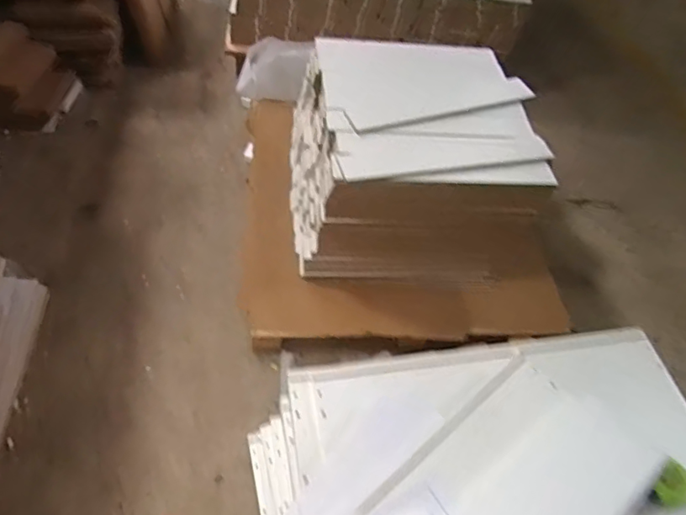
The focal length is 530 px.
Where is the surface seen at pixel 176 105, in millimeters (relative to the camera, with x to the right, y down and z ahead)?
(-718, -652, 2249)

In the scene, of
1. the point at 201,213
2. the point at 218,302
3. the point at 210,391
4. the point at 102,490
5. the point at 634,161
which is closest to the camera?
the point at 102,490

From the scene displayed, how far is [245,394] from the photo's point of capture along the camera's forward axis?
4.705ft

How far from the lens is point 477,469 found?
71.6 centimetres

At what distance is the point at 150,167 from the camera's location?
81.32 inches

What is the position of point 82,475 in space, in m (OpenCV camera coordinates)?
(-0.652, 0.545, 1.301)

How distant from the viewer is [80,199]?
196.9cm

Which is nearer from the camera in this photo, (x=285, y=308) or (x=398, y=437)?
(x=398, y=437)

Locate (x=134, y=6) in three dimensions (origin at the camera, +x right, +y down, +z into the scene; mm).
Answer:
(-935, -1122, 2332)

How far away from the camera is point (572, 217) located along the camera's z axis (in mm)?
2244

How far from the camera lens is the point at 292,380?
2.804ft

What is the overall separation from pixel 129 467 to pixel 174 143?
128.2 centimetres

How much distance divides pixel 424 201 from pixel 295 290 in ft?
1.563

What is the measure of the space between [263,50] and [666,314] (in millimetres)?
1866

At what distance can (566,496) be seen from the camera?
0.692 meters

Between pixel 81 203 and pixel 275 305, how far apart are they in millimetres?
940

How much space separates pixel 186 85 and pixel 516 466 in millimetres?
2172

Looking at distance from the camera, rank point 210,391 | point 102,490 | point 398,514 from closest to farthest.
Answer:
point 398,514 < point 102,490 < point 210,391

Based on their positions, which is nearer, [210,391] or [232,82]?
[210,391]

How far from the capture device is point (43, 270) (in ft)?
5.491

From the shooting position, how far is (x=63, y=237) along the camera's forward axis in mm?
1821

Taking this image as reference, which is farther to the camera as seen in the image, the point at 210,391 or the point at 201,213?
the point at 201,213

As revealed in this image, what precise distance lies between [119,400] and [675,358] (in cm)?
188.2
